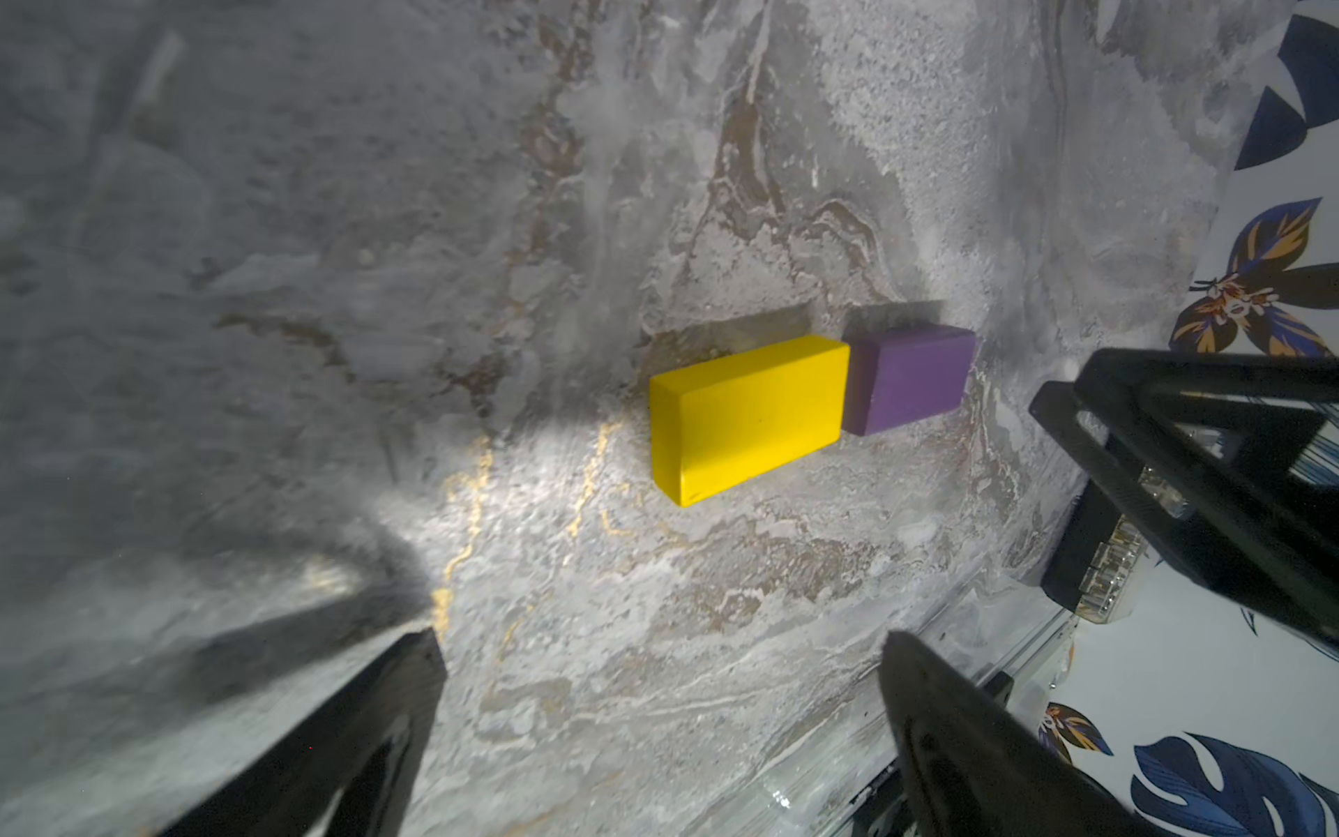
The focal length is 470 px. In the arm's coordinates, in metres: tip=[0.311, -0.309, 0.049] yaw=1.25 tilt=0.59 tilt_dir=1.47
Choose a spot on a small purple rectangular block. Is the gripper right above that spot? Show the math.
Small purple rectangular block: at (913, 364)
Spot straight below the gripper: (583, 559)
Error right in the image ≈ 0.114 m
Error up in the image ≈ 0.036 m
Image right, in the arm's axes = (cos(yaw), sin(yaw)) = (cos(1.25), sin(1.25)) = (0.315, 0.949)
Image up, in the arm's axes = (-sin(yaw), cos(yaw)) = (-0.949, 0.315)
Move = error right × image right + error up × image up = 0.114 × (0.315, 0.949) + 0.036 × (-0.949, 0.315) = (0.002, 0.120) m
Target = tip + move = (0.311, -0.309) + (0.002, 0.120) = (0.313, -0.189) m
Length of the move = √(0.002² + 0.120²) = 0.120 m
Lined up (within 0.02 m)? 0.120 ≥ 0.02, so no
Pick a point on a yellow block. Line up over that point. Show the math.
Yellow block: at (746, 411)
Spot straight below the gripper: (583, 559)
Error right in the image ≈ 0.040 m
Error up in the image ≈ 0.035 m
Image right, in the arm's axes = (cos(yaw), sin(yaw)) = (cos(1.25), sin(1.25)) = (0.315, 0.949)
Image up, in the arm's axes = (-sin(yaw), cos(yaw)) = (-0.949, 0.315)
Move = error right × image right + error up × image up = 0.040 × (0.315, 0.949) + 0.035 × (-0.949, 0.315) = (-0.021, 0.049) m
Target = tip + move = (0.311, -0.309) + (-0.021, 0.049) = (0.290, -0.260) m
Length of the move = √((-0.021)² + 0.049²) = 0.053 m
Lined up before the move (within 0.02 m)? 0.053 ≥ 0.02, so no
